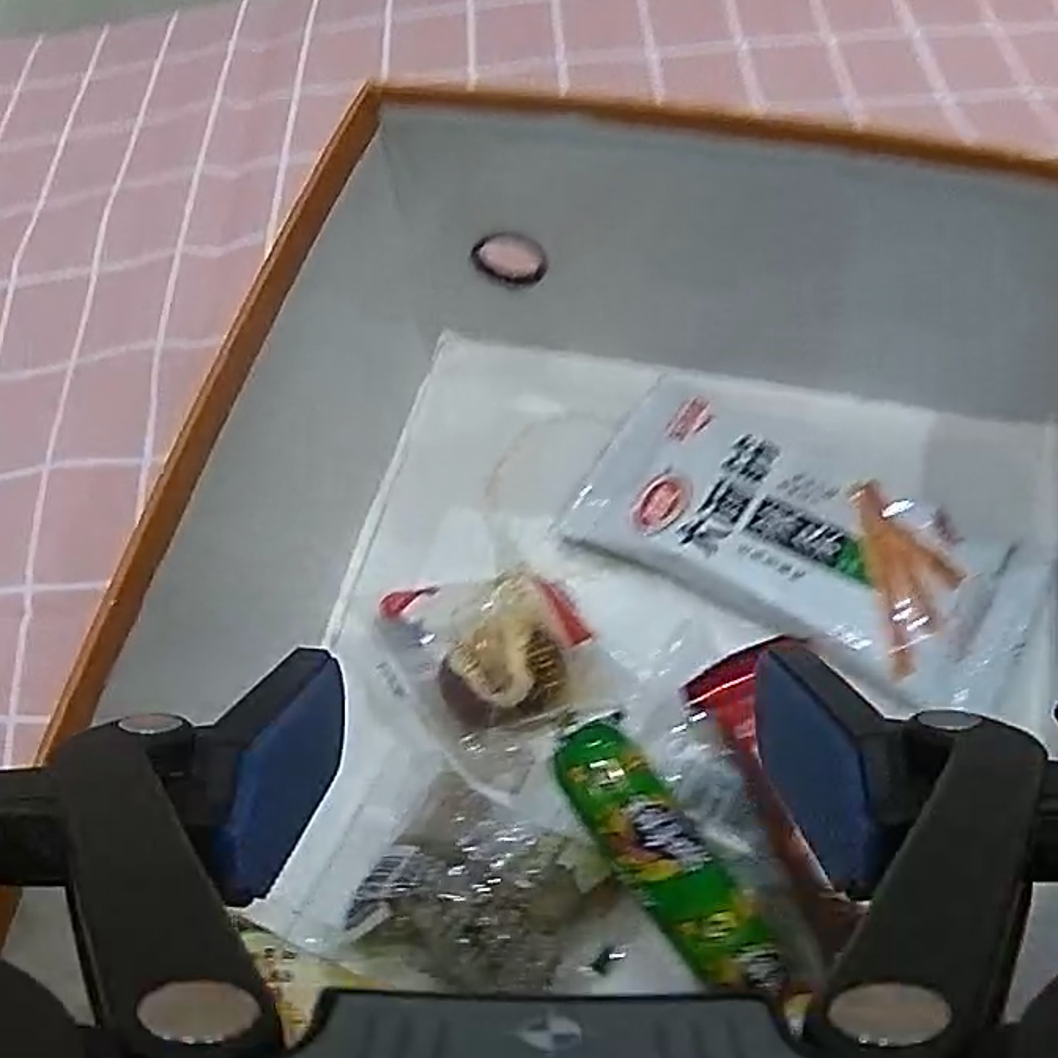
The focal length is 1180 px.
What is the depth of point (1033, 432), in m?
0.35
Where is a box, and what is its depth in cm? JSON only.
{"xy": [397, 416], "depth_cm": 37.2}
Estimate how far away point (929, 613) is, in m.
0.32
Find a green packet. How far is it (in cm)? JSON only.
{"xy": [695, 899], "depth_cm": 25.8}
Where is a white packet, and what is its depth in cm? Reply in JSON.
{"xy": [702, 495], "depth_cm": 35.0}
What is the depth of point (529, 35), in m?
0.50
